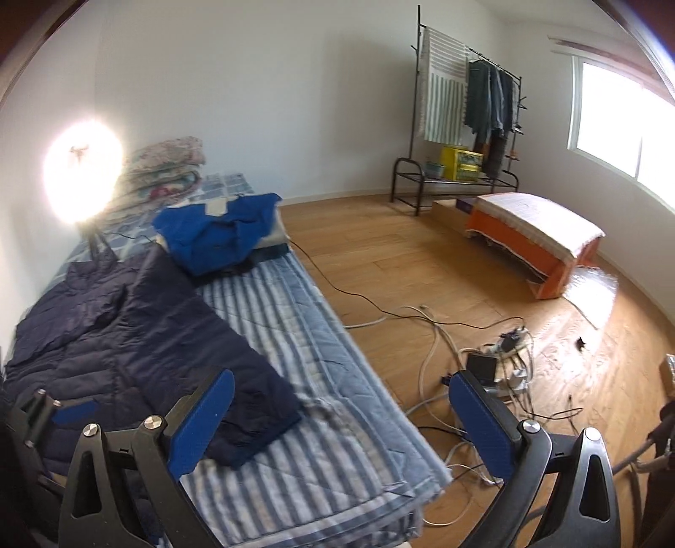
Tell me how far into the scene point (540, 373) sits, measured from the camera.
around 27.4 in
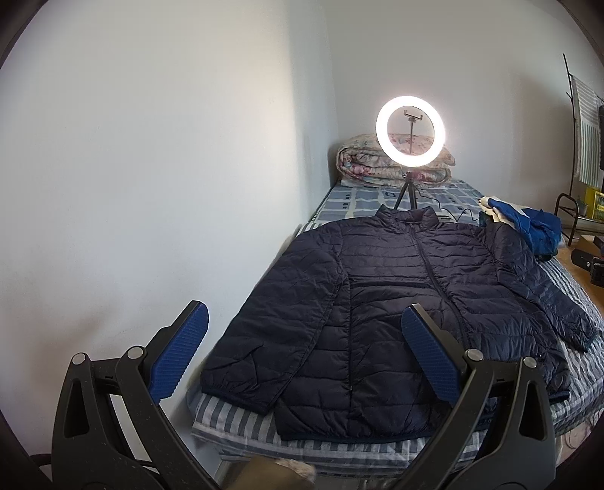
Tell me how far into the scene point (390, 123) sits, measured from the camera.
around 32.7 in
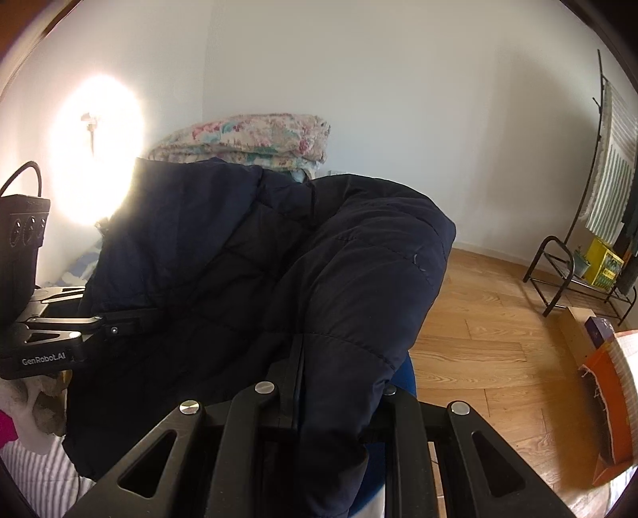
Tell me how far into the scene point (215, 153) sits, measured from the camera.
around 30.5 in
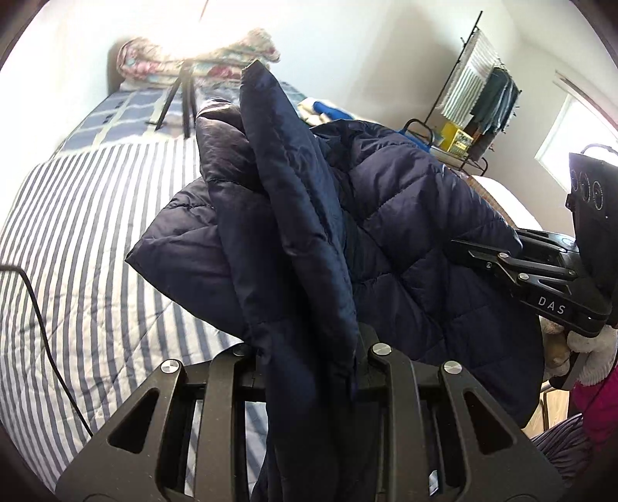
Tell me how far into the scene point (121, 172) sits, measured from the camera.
around 12.1 in
